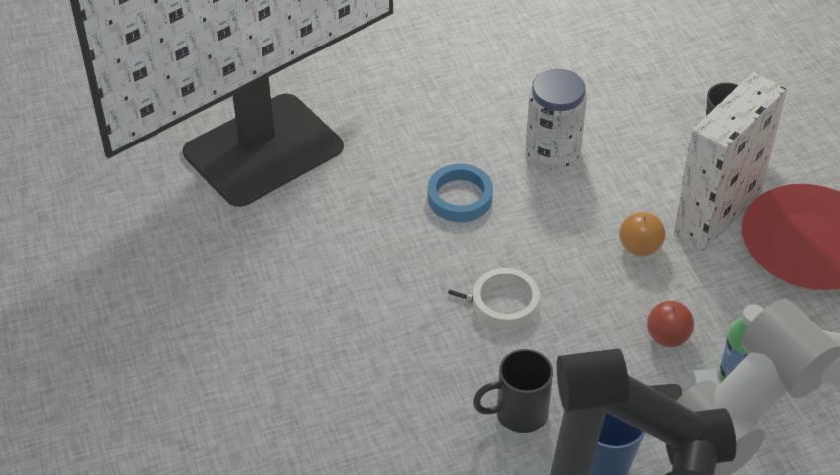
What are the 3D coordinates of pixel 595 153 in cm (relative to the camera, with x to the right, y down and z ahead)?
(28.2, -13.4, 243.8)

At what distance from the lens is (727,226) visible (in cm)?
232.7

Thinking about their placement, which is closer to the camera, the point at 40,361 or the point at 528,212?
the point at 40,361

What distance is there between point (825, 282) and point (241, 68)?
3.037 ft

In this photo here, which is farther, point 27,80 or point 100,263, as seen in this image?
point 27,80

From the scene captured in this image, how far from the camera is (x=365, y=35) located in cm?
262.8

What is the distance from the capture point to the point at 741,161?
87.32 inches

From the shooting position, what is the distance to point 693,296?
2243mm

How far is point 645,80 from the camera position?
100.43 inches

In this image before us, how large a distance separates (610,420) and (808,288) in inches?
16.11

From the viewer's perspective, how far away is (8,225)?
7.673 ft

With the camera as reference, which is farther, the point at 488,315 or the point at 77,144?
the point at 77,144

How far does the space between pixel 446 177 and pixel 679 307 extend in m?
0.445

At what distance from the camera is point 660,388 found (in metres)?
2.124

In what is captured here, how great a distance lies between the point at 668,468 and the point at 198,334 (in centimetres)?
69.5

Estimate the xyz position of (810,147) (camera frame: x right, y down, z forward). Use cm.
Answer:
(62.9, -14.4, 244.6)

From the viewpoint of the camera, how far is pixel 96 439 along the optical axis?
81.84 inches
